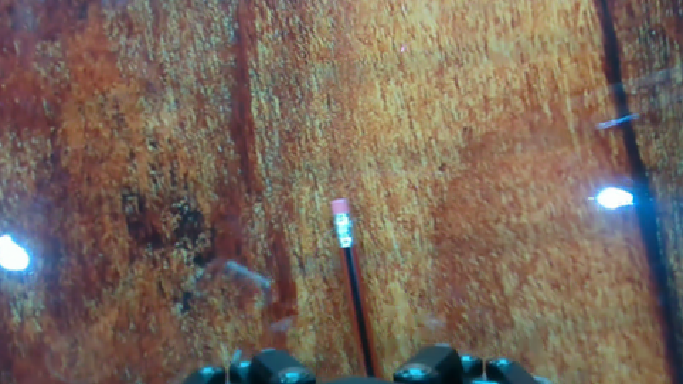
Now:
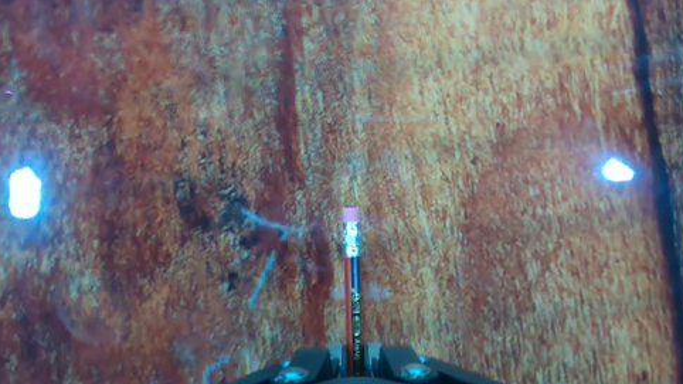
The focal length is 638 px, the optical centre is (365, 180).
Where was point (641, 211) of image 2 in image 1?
[621, 218]
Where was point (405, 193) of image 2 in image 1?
[370, 203]
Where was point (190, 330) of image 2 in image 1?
[141, 356]
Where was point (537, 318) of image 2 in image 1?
[517, 335]
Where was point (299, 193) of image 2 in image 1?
[257, 205]
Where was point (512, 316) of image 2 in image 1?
[490, 334]
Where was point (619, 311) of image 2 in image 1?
[605, 326]
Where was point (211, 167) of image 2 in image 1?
[162, 180]
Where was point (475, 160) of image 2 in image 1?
[443, 167]
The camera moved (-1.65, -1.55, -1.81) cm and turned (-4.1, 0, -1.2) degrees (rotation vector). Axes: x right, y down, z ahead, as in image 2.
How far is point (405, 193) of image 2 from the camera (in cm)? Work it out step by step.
In image 1: (370, 203)
Lens distortion: small
Corrected for the turn = (370, 203) rotated by (4.1, 0, 1.2) degrees = (370, 157)
Shift in y = 157 - 193 = -36 px
Pixels from centre = 157 - 180 = -23 px
Depth = (focal length * move down - pixels from centre * move ahead) / shift = (638 * (-1.55) - (-23) * (-1.81)) / (-36) = (-988.9 - 41.63) / (-36) = -1030.53 / (-36) = 28.6 cm
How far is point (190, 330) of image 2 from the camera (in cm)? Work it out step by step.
In image 1: (141, 356)
Lens distortion: small
Corrected for the turn = (141, 356) rotated by (4.1, 0, 1.2) degrees = (142, 303)
Shift in x = 142 - 190 = -48 px
Pixels from centre = 142 - 365 = -223 px
Depth = (focal length * move right - pixels from centre * move ahead) / shift = (638 * (-1.65) - (-223) * (-1.81)) / (-48) = (-1052.7 - 403.63) / (-48) = -1456.33 / (-48) = 30.3 cm
